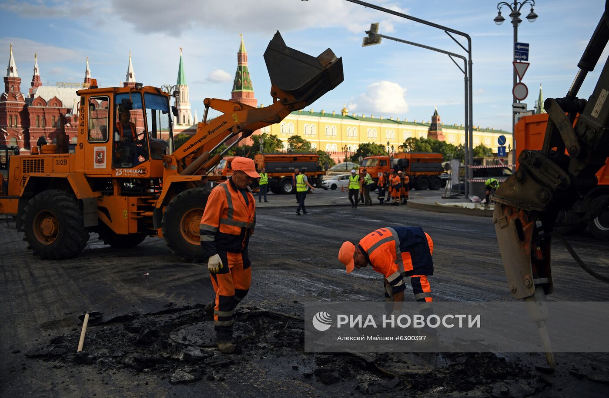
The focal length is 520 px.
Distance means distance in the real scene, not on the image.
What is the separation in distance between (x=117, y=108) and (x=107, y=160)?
1029 mm

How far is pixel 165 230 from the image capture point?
31.3 feet

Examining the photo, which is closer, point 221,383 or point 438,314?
point 221,383

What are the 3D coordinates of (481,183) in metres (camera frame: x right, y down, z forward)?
(8.32, -0.75, 24.66)

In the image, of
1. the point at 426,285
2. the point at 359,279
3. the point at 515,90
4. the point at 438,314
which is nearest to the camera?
the point at 426,285

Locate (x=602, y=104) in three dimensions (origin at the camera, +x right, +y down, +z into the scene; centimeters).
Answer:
(206, -66, 363)

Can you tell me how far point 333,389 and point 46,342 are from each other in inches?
123

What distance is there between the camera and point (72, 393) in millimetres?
4098

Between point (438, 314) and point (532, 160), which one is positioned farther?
point (438, 314)

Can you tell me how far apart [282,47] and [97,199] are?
15.8ft

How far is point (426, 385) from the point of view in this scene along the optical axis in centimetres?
408

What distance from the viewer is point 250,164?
5.38 meters

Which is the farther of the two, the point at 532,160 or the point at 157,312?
the point at 157,312

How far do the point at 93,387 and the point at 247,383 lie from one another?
1.23m

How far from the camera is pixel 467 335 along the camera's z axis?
17.2 feet

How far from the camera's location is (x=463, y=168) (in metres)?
33.2

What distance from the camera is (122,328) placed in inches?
227

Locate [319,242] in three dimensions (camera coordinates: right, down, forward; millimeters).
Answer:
(351, 1043, 12633)

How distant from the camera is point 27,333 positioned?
566 cm

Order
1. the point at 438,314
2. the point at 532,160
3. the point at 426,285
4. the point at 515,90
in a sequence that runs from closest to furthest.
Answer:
the point at 532,160, the point at 426,285, the point at 438,314, the point at 515,90

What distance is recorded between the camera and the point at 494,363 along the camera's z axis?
443 cm

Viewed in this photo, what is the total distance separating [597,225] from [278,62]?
8332 mm

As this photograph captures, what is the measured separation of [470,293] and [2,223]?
17109 millimetres
